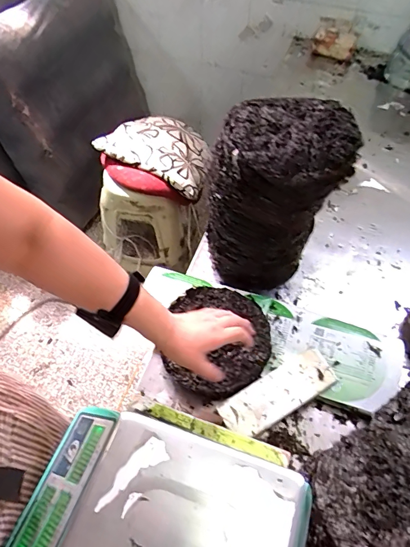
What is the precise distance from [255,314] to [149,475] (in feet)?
1.163

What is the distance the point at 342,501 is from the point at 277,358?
0.797 ft

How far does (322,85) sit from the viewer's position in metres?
1.250

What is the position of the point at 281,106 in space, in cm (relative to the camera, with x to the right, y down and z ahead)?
(12.1, -26.3, 60.5)

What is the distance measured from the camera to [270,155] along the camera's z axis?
21.96 inches

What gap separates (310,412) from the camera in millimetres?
667

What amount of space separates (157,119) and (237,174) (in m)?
0.852

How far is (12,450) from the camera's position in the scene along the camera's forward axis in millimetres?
485

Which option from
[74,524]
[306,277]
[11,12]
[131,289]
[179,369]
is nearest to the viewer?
[74,524]

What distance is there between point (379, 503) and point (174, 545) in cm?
28.5

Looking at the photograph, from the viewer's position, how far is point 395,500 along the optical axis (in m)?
0.504

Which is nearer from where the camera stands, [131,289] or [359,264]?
[131,289]

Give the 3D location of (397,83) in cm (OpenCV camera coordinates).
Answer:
(65.6, -64.5, 130.2)

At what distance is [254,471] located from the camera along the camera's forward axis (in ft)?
1.445

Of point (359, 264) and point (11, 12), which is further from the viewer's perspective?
point (11, 12)

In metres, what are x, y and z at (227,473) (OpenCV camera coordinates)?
(0.025, 0.229, 0.438)

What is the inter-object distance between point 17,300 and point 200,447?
1.285 metres

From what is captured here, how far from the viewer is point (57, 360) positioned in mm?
1360

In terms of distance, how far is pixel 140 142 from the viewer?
3.987ft

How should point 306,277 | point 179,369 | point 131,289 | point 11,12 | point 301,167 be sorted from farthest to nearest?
1. point 11,12
2. point 306,277
3. point 179,369
4. point 301,167
5. point 131,289

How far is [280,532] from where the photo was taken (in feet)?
1.314

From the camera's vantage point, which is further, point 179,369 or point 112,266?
point 179,369

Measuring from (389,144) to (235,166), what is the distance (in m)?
0.707
